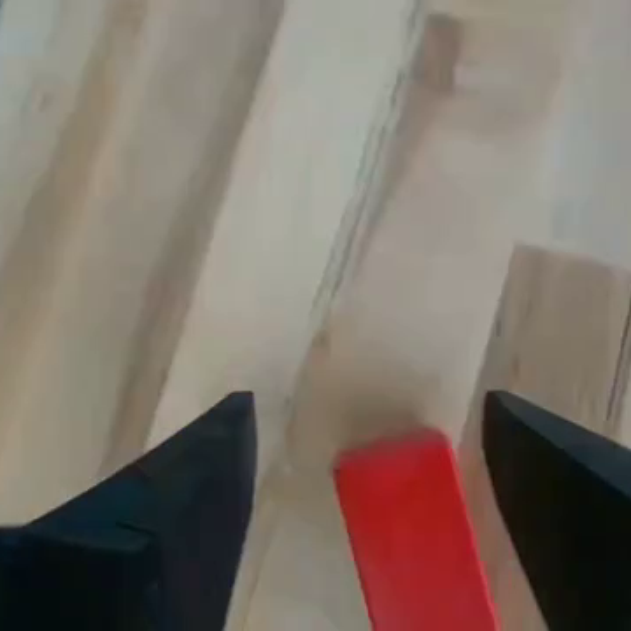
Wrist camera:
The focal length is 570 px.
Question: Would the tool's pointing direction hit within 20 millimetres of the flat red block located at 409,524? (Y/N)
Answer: N

